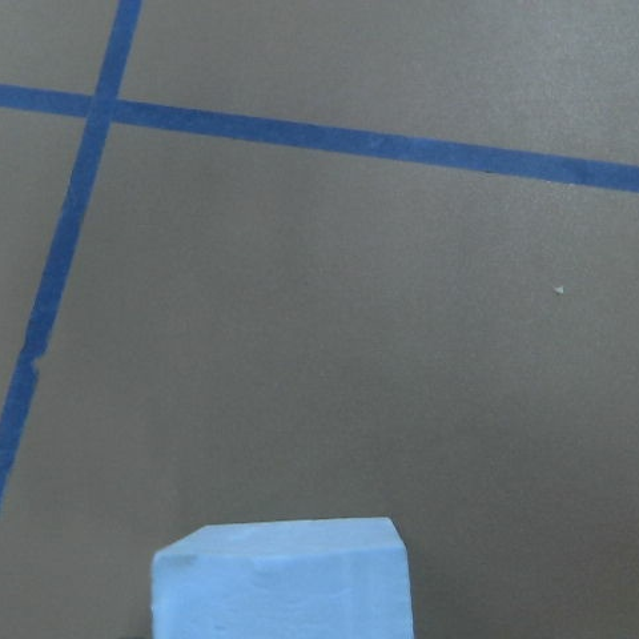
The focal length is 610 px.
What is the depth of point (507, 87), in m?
0.230
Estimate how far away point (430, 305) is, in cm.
21.5
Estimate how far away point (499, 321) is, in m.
0.211
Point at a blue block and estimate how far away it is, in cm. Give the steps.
Pixel: (326, 578)
Opposite edges: (152, 578), (408, 578)
Size in the image = 408 − 152 = 256 px
Actual size ≈ 5.9 cm
Depth = focal length × actual size ÷ size in the image = 610 × 5.9 ÷ 256 = 14.1 cm
